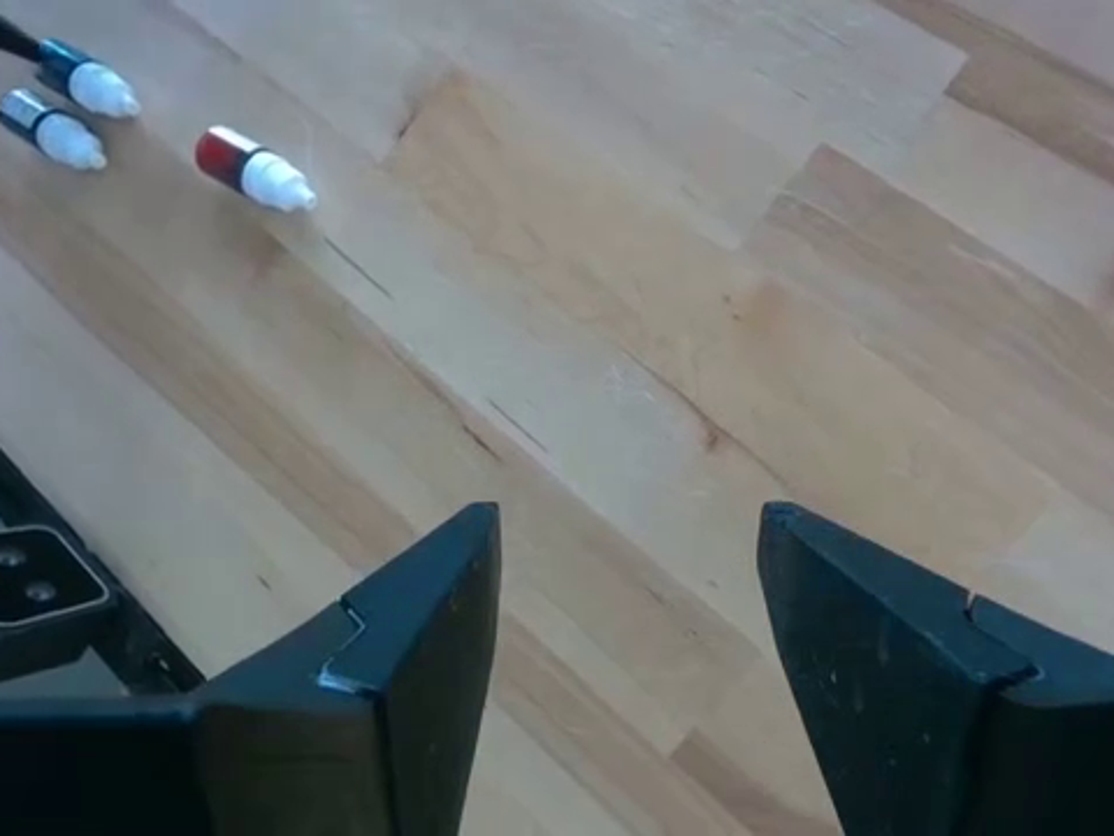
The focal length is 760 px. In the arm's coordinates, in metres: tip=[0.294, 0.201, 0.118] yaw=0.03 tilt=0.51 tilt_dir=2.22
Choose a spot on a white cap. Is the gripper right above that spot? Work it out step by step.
White cap: at (100, 91)
Going straight down, the gripper lands at: (742, 497)
Error right in the picture ≈ -0.241 m
Error up in the picture ≈ 0.153 m
Picture right, in the arm's axes = (cos(yaw), sin(yaw)) = (cos(0.03), sin(0.03)) = (1.000, 0.030)
Picture up, in the arm's axes = (-sin(yaw), cos(yaw)) = (-0.030, 1.000)
Move = error right * picture right + error up * picture up = -0.241 * (1.000, 0.030) + 0.153 * (-0.030, 1.000) = (-0.246, 0.146) m
New position = tip + move = (0.294, 0.201) + (-0.246, 0.146) = (0.048, 0.347) m
Length of the move = sqrt((-0.246)^2 + 0.146^2) = 0.286 m
Lined up (within 0.02 m)? 0.286 >= 0.02, so no
